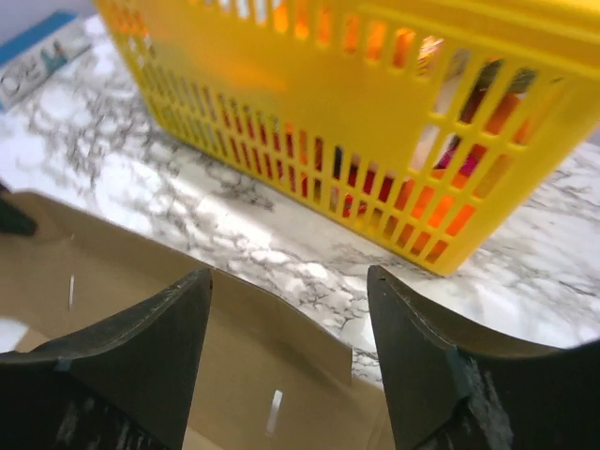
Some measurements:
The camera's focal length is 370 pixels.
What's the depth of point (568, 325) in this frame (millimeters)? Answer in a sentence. I'd estimate 312 mm.
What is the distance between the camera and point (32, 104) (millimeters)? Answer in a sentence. It's roughly 495 mm from the lens.
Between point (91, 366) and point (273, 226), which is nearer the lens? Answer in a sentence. It looks like point (91, 366) is nearer.
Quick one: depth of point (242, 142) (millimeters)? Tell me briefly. Roughly 363 mm.
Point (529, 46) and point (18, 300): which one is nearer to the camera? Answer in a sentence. Point (529, 46) is in front.
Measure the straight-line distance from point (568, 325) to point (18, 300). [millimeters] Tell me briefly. Looks like 458 mm.
